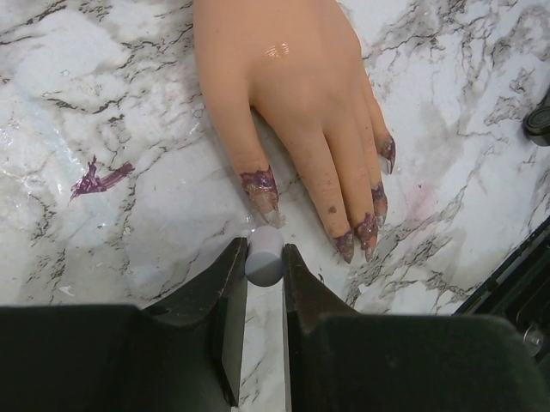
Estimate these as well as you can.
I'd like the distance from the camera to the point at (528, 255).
11.6 in

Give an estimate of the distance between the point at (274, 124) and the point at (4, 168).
4.5 in

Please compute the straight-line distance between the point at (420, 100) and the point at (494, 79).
3.2 in

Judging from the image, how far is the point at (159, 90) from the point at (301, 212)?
3.8 in

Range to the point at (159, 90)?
6.2 in

